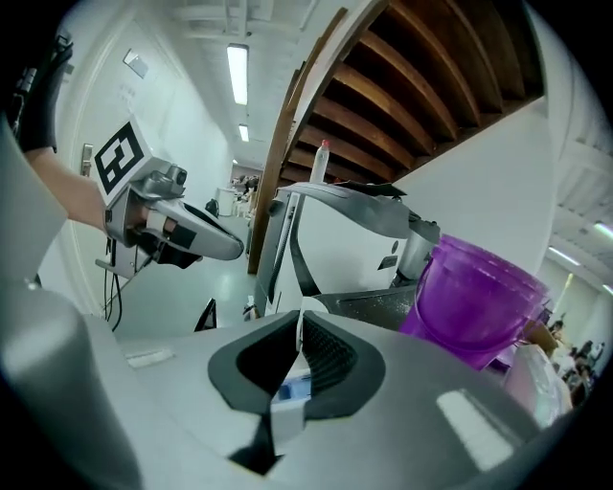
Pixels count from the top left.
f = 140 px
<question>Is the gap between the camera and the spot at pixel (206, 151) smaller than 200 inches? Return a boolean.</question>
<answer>true</answer>
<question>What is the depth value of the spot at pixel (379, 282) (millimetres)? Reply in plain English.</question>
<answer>From the lens, the spot at pixel (379, 282) is about 524 millimetres away.</answer>
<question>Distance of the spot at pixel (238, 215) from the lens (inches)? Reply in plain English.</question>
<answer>From where the picture was taken, the spot at pixel (238, 215) is about 161.9 inches away.</answer>
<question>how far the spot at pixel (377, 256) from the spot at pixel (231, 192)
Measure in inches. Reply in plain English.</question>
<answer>As the crow flies, the spot at pixel (377, 256) to the spot at pixel (231, 192) is 162.9 inches.</answer>
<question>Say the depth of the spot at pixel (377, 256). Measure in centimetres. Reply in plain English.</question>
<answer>From the viewpoint of this photo, the spot at pixel (377, 256) is 44.8 centimetres away.</answer>
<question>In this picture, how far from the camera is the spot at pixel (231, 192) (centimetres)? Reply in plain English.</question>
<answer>In this image, the depth of the spot at pixel (231, 192) is roughly 363.9 centimetres.</answer>
